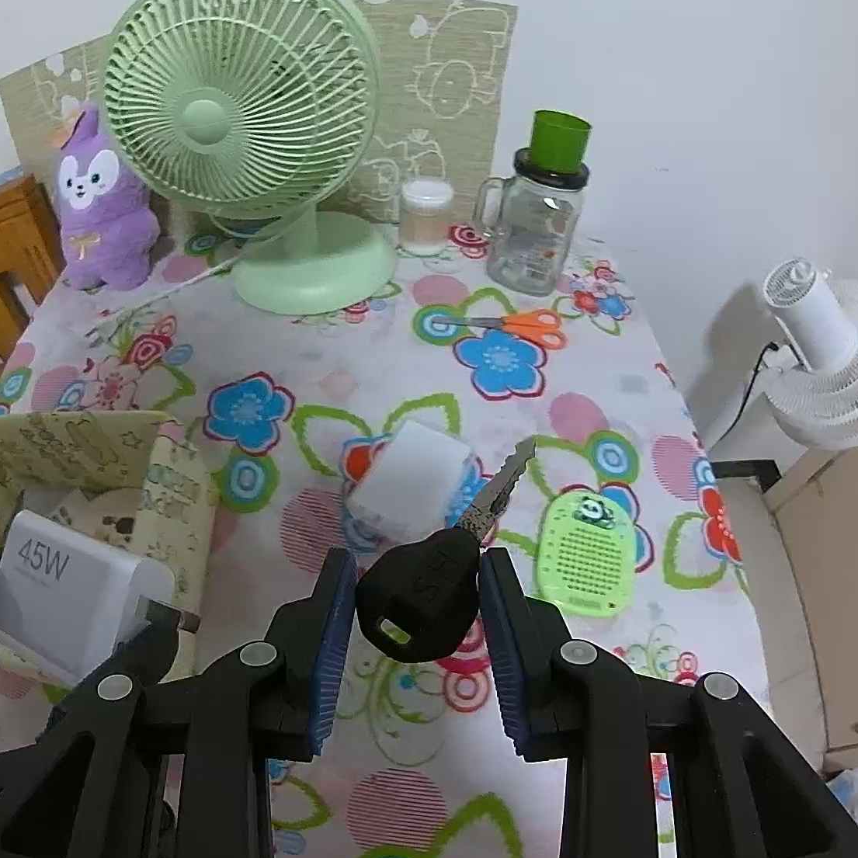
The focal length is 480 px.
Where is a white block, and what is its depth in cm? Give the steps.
Position in the image: (411, 486)
Edge pixels: (372, 463), (449, 502)
Span in the image = sqrt((449 - 372)**2 + (502 - 463)**2) = 86 px
Real span ~ 5.7 cm
Depth = focal length * real span / span in the image = 480 * 5.7 / 86 = 31.8 cm
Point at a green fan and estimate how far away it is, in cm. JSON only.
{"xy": [241, 129], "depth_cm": 24.4}
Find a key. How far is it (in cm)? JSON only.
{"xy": [420, 595], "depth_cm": 11.6}
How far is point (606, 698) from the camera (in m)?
0.064
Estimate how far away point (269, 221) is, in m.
0.529
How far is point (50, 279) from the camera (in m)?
0.477
